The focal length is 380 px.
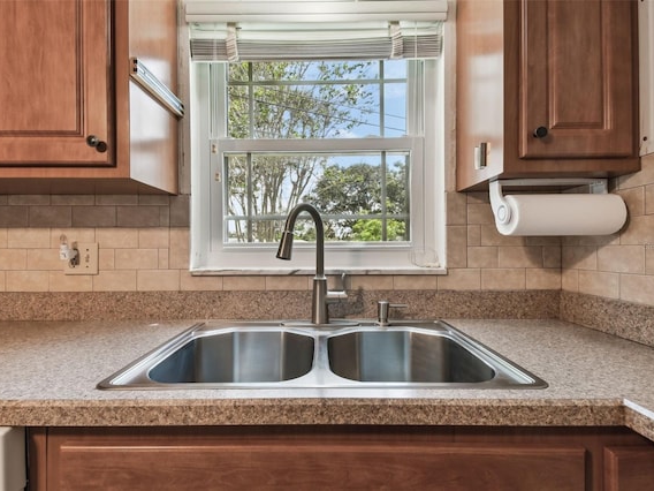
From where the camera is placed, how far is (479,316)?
1302 mm

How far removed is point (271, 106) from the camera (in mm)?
1484

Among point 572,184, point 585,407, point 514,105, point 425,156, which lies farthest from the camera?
point 425,156

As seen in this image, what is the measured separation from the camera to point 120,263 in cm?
130

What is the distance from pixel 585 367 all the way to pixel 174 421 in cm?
81

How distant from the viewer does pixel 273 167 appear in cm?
148

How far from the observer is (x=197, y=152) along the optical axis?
1.43 m

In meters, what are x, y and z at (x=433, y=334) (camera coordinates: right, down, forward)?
(0.33, 0.27, 1.17)

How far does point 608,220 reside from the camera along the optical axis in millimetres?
1039

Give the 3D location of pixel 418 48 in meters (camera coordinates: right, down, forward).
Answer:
(0.32, -0.69, 1.35)

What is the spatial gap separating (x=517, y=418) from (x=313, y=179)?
1.07 meters

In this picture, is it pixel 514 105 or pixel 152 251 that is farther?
pixel 152 251

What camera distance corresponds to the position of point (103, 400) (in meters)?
0.63

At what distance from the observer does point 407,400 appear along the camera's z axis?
64cm

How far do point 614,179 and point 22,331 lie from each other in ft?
5.88

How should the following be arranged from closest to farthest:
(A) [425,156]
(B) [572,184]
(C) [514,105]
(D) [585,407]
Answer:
(D) [585,407]
(C) [514,105]
(B) [572,184]
(A) [425,156]

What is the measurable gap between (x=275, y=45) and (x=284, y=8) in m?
0.12

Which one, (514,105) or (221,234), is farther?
(221,234)

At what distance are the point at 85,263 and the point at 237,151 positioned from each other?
0.67m

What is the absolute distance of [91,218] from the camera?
130 cm

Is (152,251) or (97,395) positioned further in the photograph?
(152,251)

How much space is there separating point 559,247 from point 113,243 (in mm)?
1547

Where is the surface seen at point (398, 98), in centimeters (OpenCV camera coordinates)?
(28, -57, 149)
